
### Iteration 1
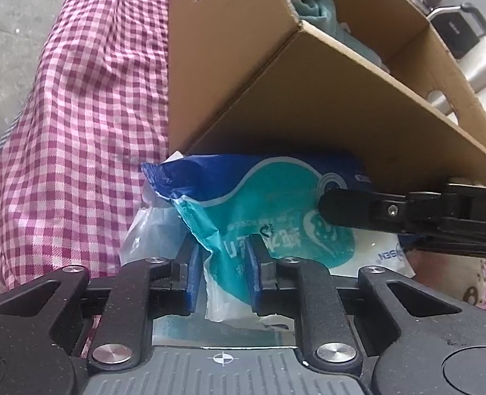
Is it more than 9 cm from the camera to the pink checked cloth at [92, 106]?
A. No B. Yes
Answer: B. Yes
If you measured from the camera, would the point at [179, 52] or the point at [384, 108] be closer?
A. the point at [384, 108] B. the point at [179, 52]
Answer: A. the point at [384, 108]
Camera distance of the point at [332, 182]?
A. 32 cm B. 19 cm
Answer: B. 19 cm
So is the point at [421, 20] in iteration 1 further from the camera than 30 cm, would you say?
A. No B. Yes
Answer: B. Yes
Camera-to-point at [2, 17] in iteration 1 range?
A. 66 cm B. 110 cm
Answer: A. 66 cm

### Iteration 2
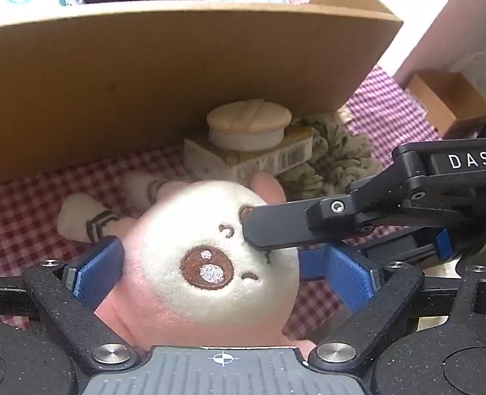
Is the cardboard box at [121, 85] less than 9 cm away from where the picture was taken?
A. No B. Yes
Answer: A. No

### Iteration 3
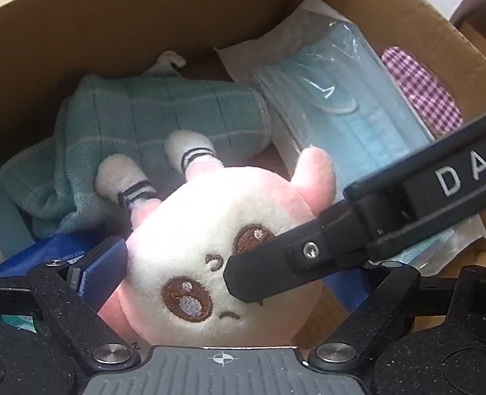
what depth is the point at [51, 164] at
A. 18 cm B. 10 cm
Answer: A. 18 cm
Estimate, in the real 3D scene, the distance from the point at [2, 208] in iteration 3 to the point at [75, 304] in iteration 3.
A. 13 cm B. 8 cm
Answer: A. 13 cm
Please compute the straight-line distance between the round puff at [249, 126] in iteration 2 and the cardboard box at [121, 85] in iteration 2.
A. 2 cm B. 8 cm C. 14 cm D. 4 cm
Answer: B. 8 cm
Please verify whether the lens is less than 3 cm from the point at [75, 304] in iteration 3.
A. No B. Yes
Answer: A. No
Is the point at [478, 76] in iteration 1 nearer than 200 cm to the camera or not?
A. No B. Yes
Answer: B. Yes
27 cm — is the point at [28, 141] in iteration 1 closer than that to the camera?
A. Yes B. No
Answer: A. Yes
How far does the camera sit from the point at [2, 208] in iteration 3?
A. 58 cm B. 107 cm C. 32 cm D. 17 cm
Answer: D. 17 cm
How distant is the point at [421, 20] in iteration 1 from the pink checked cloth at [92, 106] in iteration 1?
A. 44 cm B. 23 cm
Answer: A. 44 cm
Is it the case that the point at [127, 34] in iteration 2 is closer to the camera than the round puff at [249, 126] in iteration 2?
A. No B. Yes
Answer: B. Yes
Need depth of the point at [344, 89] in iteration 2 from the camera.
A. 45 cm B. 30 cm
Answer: B. 30 cm
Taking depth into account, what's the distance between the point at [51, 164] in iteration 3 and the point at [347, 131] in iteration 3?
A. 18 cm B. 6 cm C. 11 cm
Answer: A. 18 cm
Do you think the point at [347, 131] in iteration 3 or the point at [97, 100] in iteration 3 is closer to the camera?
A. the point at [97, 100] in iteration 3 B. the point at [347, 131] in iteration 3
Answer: A. the point at [97, 100] in iteration 3
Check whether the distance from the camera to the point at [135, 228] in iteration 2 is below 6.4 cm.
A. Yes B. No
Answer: B. No
